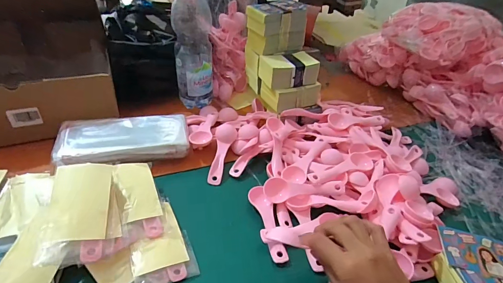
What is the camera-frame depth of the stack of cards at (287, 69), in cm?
56.4
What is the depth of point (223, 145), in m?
0.488
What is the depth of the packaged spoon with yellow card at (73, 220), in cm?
33.7
